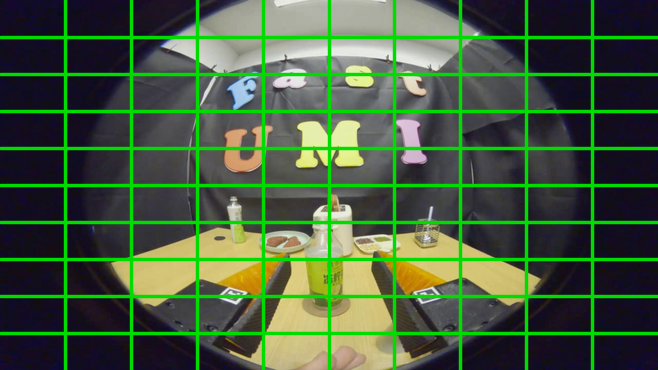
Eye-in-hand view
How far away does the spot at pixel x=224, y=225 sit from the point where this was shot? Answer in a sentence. I'd estimate 76.4cm.
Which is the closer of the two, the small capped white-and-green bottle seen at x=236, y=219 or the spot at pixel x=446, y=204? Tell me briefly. The small capped white-and-green bottle seen at x=236, y=219.
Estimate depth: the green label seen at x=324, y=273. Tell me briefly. 22.8cm.
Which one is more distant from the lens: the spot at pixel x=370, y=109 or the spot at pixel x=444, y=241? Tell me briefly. The spot at pixel x=370, y=109, I'd say.
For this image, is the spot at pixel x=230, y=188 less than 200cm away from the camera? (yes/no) Yes.
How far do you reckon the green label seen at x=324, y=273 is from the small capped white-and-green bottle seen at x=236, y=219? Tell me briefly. 47.8cm
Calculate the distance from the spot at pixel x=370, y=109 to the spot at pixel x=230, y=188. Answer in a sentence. It's about 91.4cm.
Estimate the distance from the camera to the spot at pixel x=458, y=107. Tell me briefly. 73.7cm.
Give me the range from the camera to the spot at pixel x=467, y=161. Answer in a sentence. It's roughly 78.8cm from the lens.
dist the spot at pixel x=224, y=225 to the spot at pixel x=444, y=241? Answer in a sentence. I get 110.5cm.
